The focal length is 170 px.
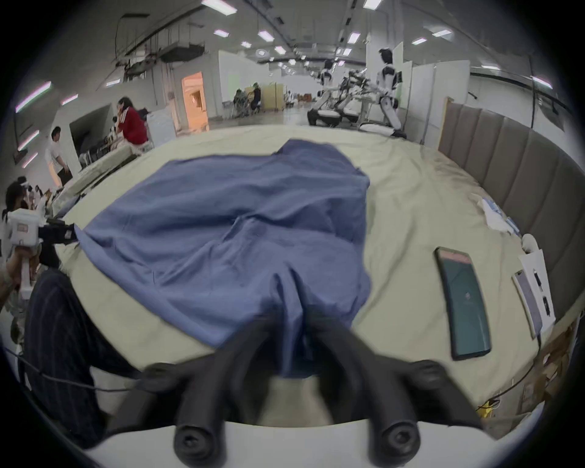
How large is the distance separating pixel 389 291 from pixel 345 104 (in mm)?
5354

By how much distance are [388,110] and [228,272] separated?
2.774 m

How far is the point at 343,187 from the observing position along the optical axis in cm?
26.9

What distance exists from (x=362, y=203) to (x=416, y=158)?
0.555 m

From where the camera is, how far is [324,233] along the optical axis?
210mm

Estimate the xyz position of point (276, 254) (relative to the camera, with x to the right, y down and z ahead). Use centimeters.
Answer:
(-1.4, 1.8, 15.7)

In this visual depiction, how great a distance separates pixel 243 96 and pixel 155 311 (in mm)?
7047

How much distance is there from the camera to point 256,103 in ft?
19.407

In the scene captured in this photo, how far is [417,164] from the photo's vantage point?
1.560 feet

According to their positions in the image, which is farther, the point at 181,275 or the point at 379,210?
the point at 379,210

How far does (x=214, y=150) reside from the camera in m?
0.553

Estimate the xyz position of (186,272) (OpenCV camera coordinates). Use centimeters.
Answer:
(-9.9, 3.6, 14.1)

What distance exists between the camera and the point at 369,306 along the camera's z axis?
0.157 meters

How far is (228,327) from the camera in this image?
11.2cm

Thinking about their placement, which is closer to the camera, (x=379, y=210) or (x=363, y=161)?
(x=379, y=210)

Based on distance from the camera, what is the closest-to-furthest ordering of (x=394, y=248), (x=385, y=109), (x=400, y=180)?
1. (x=394, y=248)
2. (x=400, y=180)
3. (x=385, y=109)

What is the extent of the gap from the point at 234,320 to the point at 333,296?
82 millimetres

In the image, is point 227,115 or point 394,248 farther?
point 227,115

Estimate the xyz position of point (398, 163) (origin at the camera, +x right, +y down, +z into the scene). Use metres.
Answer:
(0.342, -0.228, 0.459)

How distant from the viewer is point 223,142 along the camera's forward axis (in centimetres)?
63.4

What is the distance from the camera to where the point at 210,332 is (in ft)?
0.359

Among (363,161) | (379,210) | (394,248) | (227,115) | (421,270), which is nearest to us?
(421,270)

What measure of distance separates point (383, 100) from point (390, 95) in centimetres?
14.6
